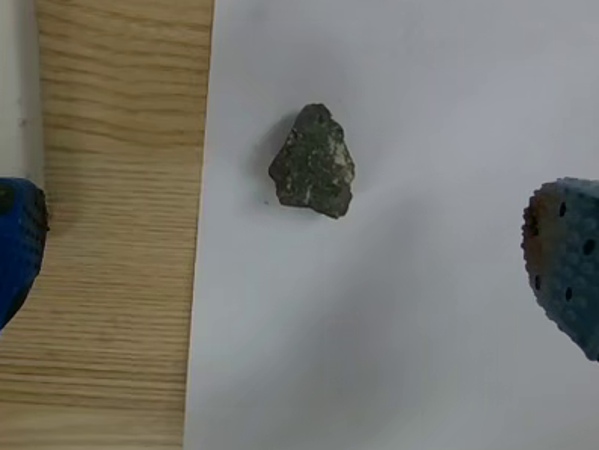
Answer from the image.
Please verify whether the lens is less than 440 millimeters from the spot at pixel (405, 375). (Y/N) Y
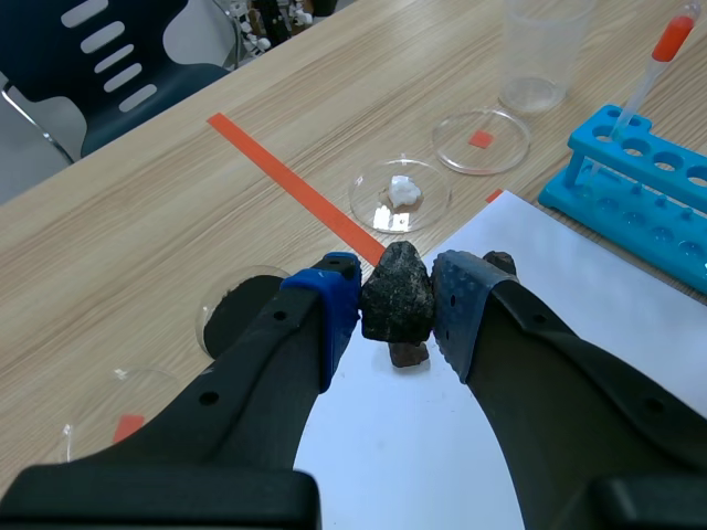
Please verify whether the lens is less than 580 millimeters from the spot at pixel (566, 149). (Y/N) Y
